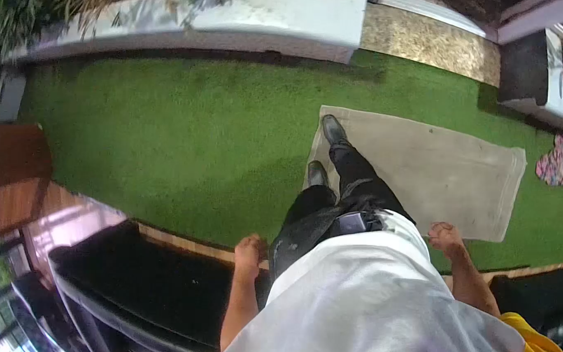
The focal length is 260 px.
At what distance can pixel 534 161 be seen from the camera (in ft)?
3.559

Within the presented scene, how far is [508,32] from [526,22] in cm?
15.4

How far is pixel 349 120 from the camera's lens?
4.126 feet

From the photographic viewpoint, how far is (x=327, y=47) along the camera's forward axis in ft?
3.303

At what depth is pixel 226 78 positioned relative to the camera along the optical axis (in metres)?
1.301

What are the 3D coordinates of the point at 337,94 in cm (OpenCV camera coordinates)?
(27.9, -41.4, 122.1)

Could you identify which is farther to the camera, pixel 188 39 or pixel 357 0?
pixel 188 39

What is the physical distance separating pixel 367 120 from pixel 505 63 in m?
0.990

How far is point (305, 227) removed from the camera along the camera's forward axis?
516 millimetres

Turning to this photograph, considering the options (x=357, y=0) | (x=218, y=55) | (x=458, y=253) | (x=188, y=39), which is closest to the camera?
(x=458, y=253)

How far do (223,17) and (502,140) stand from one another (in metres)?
1.666

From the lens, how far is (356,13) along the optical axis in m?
0.725

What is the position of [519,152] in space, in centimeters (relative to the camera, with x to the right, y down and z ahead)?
(151.0, -11.6, 109.2)

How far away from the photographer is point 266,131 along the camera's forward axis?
4.294 ft

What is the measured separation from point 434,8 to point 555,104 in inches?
33.83

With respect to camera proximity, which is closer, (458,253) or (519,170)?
(458,253)

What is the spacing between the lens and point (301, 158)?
1.325 metres

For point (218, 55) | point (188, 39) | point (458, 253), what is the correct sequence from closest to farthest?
point (458, 253)
point (188, 39)
point (218, 55)

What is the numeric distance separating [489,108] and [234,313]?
1609mm

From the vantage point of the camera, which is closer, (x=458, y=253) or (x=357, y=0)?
(x=458, y=253)

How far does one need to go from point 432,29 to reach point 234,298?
4.939 ft

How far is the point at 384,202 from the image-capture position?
52.2cm

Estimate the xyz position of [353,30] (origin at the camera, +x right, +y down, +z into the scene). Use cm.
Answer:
(23.1, -49.9, 74.0)
